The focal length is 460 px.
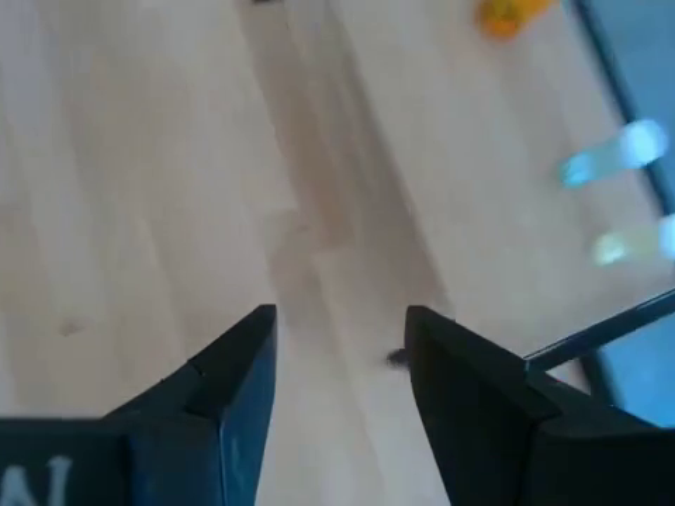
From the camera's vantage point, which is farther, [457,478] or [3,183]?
[3,183]

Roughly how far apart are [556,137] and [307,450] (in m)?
0.334

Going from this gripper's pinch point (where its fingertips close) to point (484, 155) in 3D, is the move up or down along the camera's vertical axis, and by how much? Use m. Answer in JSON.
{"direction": "up", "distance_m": 0.089}

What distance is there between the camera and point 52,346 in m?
0.365

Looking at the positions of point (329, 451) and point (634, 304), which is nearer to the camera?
point (634, 304)

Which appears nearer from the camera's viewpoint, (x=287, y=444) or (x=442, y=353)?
(x=442, y=353)

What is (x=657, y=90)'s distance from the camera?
5.551 feet

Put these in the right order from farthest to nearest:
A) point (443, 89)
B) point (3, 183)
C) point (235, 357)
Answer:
1. point (3, 183)
2. point (443, 89)
3. point (235, 357)

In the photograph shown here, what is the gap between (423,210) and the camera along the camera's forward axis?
0.321 metres

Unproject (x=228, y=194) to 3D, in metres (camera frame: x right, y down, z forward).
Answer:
(-0.105, -0.056, 0.431)

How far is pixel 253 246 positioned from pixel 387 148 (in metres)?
0.170

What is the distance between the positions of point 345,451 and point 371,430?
0.032 meters

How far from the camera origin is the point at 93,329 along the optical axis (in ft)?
1.235

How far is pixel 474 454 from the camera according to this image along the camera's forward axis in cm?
7.9

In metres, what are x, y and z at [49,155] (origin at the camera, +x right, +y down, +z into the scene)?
(-0.260, -0.089, 0.388)

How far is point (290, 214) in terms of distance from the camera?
0.446 m

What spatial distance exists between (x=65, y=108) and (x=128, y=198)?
10.3cm

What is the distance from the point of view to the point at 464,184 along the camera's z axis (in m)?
0.333

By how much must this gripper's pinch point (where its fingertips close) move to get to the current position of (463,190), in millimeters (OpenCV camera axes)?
(88, -62, 222)

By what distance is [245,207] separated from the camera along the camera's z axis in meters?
0.434

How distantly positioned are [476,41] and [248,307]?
0.290m

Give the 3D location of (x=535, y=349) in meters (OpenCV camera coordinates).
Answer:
(0.135, 0.067, 0.329)

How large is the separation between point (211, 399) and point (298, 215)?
0.391 metres

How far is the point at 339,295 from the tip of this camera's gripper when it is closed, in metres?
0.338

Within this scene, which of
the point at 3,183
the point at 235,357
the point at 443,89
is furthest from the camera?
the point at 3,183

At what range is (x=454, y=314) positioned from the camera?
1.038 ft

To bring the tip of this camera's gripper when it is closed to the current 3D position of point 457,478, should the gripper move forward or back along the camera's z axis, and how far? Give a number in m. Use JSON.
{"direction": "back", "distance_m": 0.025}
